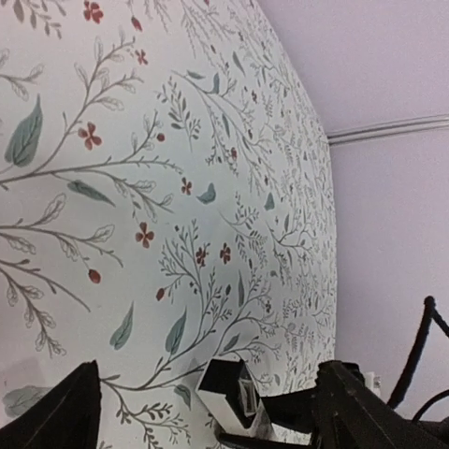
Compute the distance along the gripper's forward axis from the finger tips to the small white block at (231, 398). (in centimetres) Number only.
4.5
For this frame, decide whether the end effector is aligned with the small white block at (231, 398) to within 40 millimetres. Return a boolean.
False
